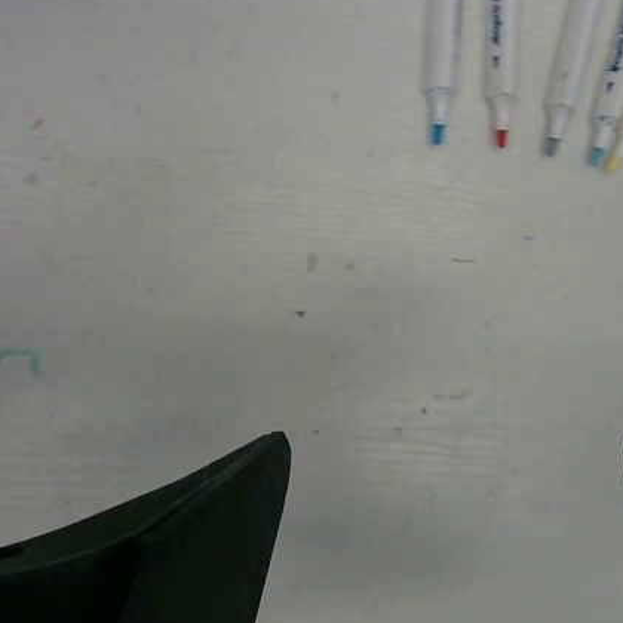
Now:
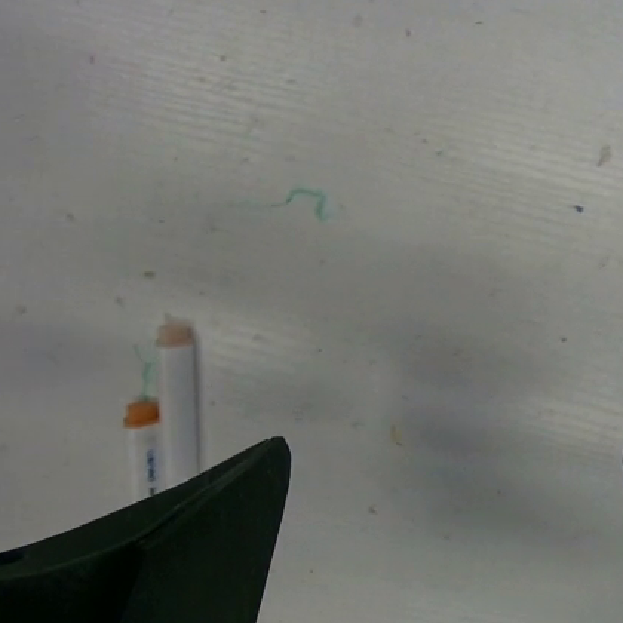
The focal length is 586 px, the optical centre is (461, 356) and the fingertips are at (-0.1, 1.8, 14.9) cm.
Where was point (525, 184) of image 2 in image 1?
[245, 302]
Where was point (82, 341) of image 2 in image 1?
out of view
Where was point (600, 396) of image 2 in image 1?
[365, 471]
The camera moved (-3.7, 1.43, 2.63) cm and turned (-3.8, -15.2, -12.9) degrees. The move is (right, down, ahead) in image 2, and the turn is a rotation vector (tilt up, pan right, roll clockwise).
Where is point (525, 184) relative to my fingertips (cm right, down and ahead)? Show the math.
Same point in image 1: (245, 302)
Lens distortion: small
Without the rotation = (245, 302) rotated by (3.8, 15.2, 12.9) degrees = (428, 239)
Disparity in x = 428 - 525 = -97 px
Pixels from centre = 428 - 461 = -33 px
Depth = (focal length * move right - pixels from centre * move ahead) / disparity = (586 * (-3.7) - (-33) * 2.63) / (-97) = (-2168.2 - (-86.79)) / (-97) = -2081.41 / (-97) = 21.5 cm
Right of the camera = (x - centre x) * depth / focal length = (525 - 461) * 21.5 / 586 = 2.3 cm
Down from the camera = (y - centre y) * depth / focal length = (184 - 356) * 21.5 / 586 = -6.3 cm
From the fingertips = (right, down, depth) - fingertips = (2.3, -6.3, 21.5) - (-0.1, 1.8, 14.9) = (2.4, -8.1, 6.6) cm
Is that point where the fingertips would close? no
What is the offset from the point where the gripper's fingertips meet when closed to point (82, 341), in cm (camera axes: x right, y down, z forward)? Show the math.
Same point in image 1: out of view, so can't triangulate
Depth: about 21.7 cm
Right of the camera: about -14.2 cm
Down from the camera: about -0.5 cm
From the fingertips = (right, down, depth) - fingertips = (-14.2, -0.5, 21.7) - (-0.1, 1.8, 14.9) = (-14.1, -2.3, 6.8) cm
Is that point where the fingertips would close? no
